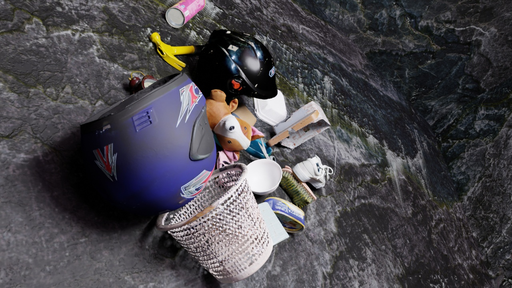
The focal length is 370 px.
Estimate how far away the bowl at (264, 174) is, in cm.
107.8
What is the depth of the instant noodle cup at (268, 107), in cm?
138.6
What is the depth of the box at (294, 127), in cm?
124.3
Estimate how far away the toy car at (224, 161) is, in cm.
102.7
